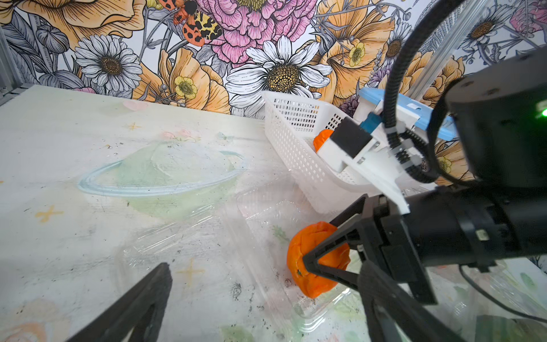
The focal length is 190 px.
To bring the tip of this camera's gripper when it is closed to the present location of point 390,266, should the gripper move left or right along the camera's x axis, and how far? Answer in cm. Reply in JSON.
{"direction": "right", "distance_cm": 9.8}

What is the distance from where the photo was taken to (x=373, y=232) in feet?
0.51

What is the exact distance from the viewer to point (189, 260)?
232mm

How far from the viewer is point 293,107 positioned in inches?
21.34

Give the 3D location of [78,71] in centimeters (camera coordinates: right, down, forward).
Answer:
(-43.7, -20.3, 44.3)

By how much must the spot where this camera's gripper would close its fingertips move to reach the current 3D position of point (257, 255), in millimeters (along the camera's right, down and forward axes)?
(-13, 64, 167)

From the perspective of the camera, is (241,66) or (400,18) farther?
(400,18)

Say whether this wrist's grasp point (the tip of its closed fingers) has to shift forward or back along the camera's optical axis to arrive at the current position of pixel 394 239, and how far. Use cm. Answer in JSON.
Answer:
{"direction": "forward", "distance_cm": 5.3}

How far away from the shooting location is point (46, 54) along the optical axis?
16.18 inches

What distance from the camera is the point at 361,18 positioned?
0.55 metres

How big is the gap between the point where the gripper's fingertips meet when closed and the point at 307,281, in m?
0.14

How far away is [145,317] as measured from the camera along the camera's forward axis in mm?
80

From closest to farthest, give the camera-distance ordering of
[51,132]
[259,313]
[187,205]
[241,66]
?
[259,313], [187,205], [51,132], [241,66]

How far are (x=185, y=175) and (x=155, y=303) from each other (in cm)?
26.7

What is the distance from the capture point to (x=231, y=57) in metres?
0.52

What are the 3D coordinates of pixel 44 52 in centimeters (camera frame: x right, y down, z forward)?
(-47.7, -22.7, 40.9)

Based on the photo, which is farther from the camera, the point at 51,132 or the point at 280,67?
the point at 280,67

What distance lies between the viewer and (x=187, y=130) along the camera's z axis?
43.3 centimetres

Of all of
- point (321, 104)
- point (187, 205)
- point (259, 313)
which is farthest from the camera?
point (321, 104)

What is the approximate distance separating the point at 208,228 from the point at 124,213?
0.353 ft

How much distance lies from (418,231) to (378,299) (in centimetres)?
10.6

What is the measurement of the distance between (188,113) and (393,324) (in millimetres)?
516

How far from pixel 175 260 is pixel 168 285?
0.15 m

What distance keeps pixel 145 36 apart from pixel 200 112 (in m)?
0.19

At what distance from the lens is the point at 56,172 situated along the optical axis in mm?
264

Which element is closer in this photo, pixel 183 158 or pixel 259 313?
pixel 259 313

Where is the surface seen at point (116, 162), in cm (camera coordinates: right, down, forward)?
(-24.2, -0.4, 30.7)
